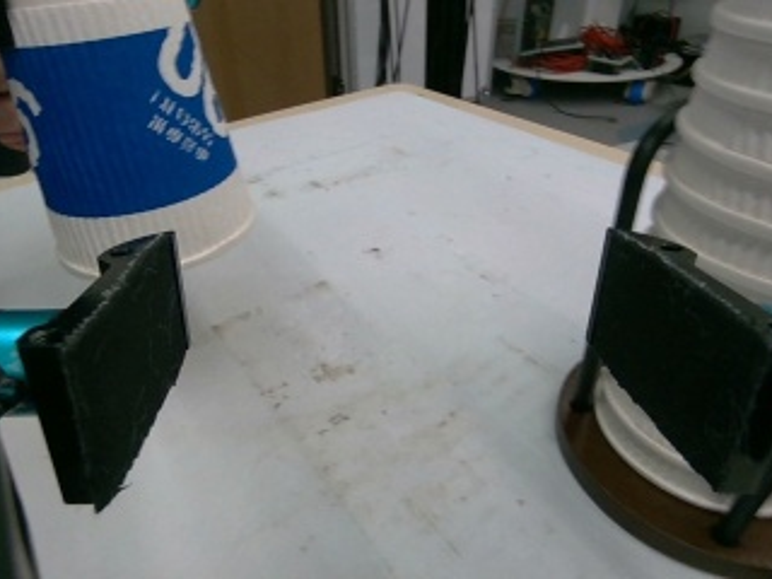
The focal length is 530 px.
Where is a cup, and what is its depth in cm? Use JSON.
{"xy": [124, 133], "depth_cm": 16.2}
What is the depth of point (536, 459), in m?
0.214
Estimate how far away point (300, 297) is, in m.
0.316
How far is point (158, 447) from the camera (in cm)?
23.2
